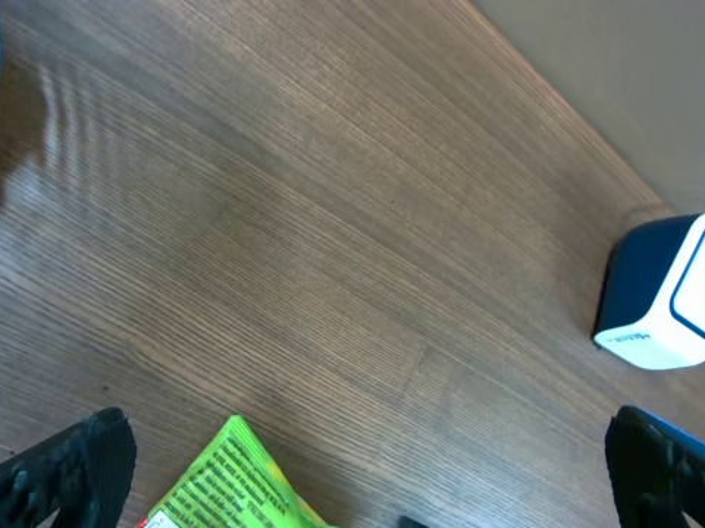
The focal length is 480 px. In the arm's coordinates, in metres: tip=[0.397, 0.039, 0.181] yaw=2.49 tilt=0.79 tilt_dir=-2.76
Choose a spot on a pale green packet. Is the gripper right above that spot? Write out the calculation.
Pale green packet: pixel (232, 492)
Going straight down, the gripper lands at: (209, 386)
Error right in the picture ≈ 0.009 m
Error up in the picture ≈ -0.048 m
Picture right, in the arm's axes = (cos(yaw), sin(yaw)) = (cos(2.49), sin(2.49)) = (-0.795, 0.606)
Picture up, in the arm's axes = (-sin(yaw), cos(yaw)) = (-0.606, -0.795)
Move = error right × picture right + error up × picture up = 0.009 × (-0.795, 0.606) + (-0.048) × (-0.606, -0.795) = (0.022, 0.044) m
Target = tip + move = (0.397, 0.039) + (0.022, 0.044) = (0.419, 0.083) m
Distance to move = √(0.022² + 0.044²) = 0.049 m
Lined up (within 0.02 m)? 0.049 ≥ 0.02, so no
